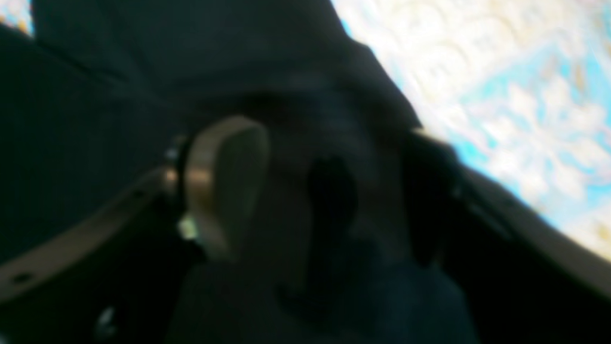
depth of the point at 361,60
Report lengths in inches. -> That's 7.3 in.
Which of the point at 552,73 and the point at 252,24 is at the front, depth-wise? -> The point at 552,73, by the look of it.
Depth-wise, how much farther is the point at 140,10 than the point at 393,278, in inches? -> The gap is 1.7 in.
What is the distance between the camera and the point at 132,134, in inches? -> Somewhere near 8.2 in.
what is distance of the point at 352,5 to the camera
Report lengths in inches. -> I'd say 7.4 in.
What's the straight distance from the point at 132,134 over to the point at 393,278, in inches? -> It's about 7.0 in.
Please estimate how far the point at 140,10 lies from the point at 252,24. Report lengths in inches. -> It comes to 3.1 in.
